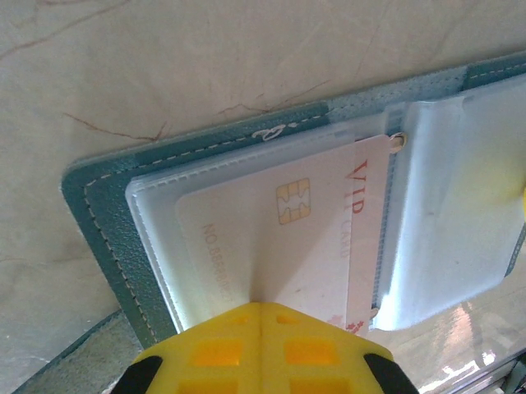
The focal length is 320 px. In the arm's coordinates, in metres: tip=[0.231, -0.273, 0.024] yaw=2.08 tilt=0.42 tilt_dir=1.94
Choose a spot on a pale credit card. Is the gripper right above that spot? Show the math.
Pale credit card: at (279, 238)
Where the gripper would land: (248, 298)
Error right in the image ≈ 0.006 m
Error up in the image ≈ 0.027 m
Image right, in the arm's axes = (cos(yaw), sin(yaw)) = (cos(2.08), sin(2.08)) = (-0.487, 0.873)
Image up, in the arm's axes = (-sin(yaw), cos(yaw)) = (-0.873, -0.487)
Move = error right * image right + error up * image up = 0.006 * (-0.487, 0.873) + 0.027 * (-0.873, -0.487) = (-0.026, -0.008) m
Target = tip + move = (0.231, -0.273) + (-0.026, -0.008) = (0.205, -0.281) m
Length of the move = sqrt((-0.026)^2 + (-0.008)^2) = 0.027 m
Lined up (within 0.02 m)? 0.027 >= 0.02, so no
